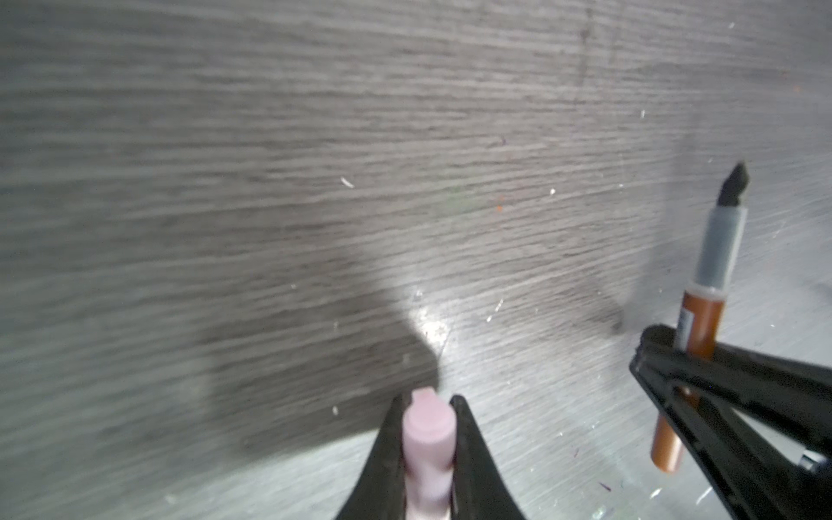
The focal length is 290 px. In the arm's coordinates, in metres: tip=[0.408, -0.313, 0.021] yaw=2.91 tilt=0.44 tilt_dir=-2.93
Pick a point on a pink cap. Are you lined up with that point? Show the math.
Pink cap: pixel (427, 432)
Where the gripper would land: (424, 416)
Gap right in the picture ≈ -0.008 m
Gap up in the picture ≈ 0.019 m, ignoring height (the point only appears below the landing spot because of the viewpoint)
Picture right, in the arm's axes = (cos(yaw), sin(yaw)) = (cos(2.91), sin(2.91)) = (-0.973, 0.230)
Picture up, in the arm's axes = (-sin(yaw), cos(yaw)) = (-0.230, -0.973)
Move = gap right · picture right + gap up · picture up = -0.008 · (-0.973, 0.230) + 0.019 · (-0.230, -0.973) = (0.003, -0.020) m
Target = tip + move = (0.408, -0.313) + (0.003, -0.020) = (0.411, -0.333) m
Length of the move = √(0.003² + (-0.020)²) = 0.02022 m
Lined up (within 0.02 m)? 0.02022 ≥ 0.02, so no
